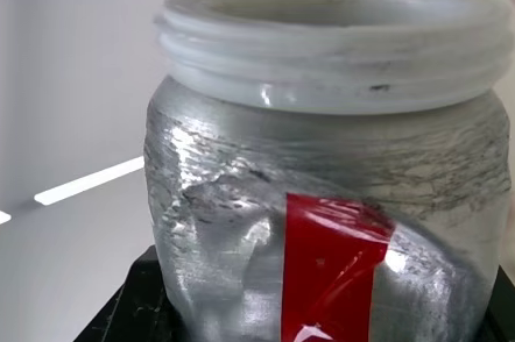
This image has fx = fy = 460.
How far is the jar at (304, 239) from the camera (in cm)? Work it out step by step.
True size ~ 4.7 cm
Edges: (155, 237), (499, 242)
Size in the image = sqrt((499 - 155)**2 + (242 - 237)**2) = 344 px
Depth = focal length * true size / size in the image = 460 * 4.7 / 344 = 6.3 cm
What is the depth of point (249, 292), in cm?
6.0
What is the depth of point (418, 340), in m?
0.062
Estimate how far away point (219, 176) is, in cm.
5.7
